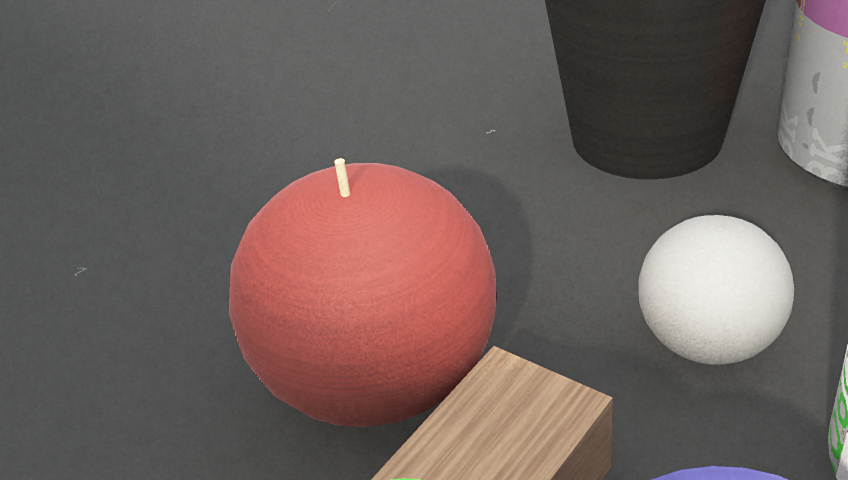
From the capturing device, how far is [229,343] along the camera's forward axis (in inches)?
12.57

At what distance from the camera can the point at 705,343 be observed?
27.0cm

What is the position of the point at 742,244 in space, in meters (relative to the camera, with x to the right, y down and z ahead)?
(0.086, 0.001, 0.268)

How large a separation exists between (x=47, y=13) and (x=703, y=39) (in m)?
0.373

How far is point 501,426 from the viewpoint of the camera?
9.66 inches

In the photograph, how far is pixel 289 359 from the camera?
0.250 metres

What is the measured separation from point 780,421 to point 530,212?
12.0cm

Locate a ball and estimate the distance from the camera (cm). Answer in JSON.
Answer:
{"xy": [716, 289], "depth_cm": 26.4}

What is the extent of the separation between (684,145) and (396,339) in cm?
16.0

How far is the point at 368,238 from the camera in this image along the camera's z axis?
247mm

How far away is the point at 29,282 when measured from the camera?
0.355m

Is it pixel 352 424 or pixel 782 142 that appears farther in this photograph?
pixel 782 142

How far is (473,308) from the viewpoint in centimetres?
25.7

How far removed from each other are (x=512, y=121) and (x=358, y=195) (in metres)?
0.164

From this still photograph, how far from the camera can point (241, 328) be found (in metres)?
0.261

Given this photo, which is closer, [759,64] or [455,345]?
[455,345]

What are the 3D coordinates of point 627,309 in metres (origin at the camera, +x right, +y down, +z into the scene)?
(0.064, 0.022, 0.313)
